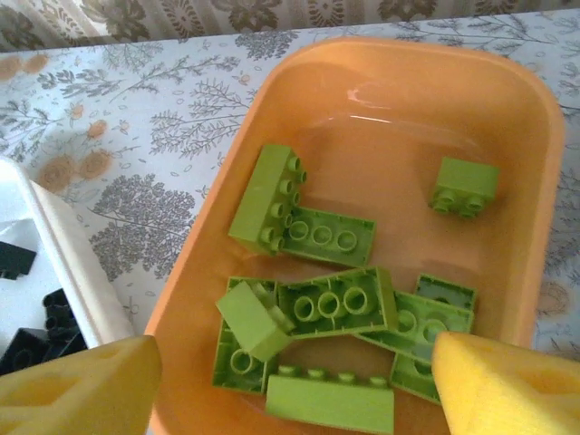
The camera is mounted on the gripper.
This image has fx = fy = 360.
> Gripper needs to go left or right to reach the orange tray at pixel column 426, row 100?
right
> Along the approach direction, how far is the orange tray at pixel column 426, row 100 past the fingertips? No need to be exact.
7 in
